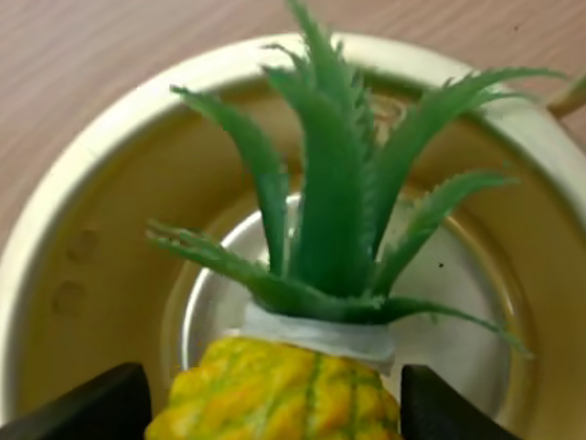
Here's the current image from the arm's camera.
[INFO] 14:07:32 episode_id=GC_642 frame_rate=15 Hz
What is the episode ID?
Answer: The episode ID is GC_642.
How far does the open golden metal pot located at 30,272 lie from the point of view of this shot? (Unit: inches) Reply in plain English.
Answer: 5.5 in.
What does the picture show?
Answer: A robot gripper's dark fingers are at either side of a toy pineapple with green leaves, above a round golden metal pot on a wooden-looking surface.
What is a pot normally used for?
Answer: Cooking food
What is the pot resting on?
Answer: A brownish wood-grain surface
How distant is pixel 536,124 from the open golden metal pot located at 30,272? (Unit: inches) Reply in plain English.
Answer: Around 5.1 in.
